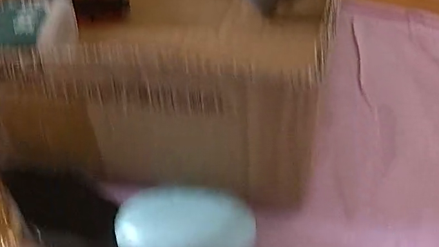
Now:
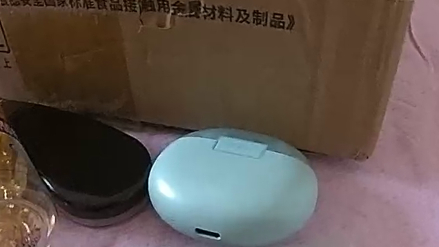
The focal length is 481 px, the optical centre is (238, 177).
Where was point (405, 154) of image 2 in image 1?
[339, 199]
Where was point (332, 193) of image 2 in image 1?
[270, 236]
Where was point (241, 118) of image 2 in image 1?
[191, 177]
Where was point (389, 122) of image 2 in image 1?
[328, 170]
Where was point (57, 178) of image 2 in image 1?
[43, 226]
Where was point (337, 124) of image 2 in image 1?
[269, 180]
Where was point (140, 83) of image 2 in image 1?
[107, 149]
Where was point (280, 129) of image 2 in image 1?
[223, 184]
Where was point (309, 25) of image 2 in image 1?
[234, 103]
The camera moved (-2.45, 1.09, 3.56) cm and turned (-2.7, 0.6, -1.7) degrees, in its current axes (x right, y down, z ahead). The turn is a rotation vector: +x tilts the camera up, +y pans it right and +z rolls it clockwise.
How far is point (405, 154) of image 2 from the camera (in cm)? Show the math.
In image 1: (339, 199)
Lens distortion: too large to triangulate
Depth: about 19.6 cm
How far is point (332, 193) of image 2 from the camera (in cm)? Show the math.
In image 1: (270, 236)
Lens distortion: small
Without the rotation = (270, 236) rotated by (2.7, -0.6, 1.7) degrees = (263, 214)
Parallax in x = 263 - 332 = -69 px
Pixels from centre = 263 - 238 = 25 px
Depth = (focal length * move right - pixels from centre * move ahead) / parallax = (481 * (-2.45) - 25 * 3.56) / (-69) = (-1178.45 - 89) / (-69) = -1267.45 / (-69) = 18.4 cm
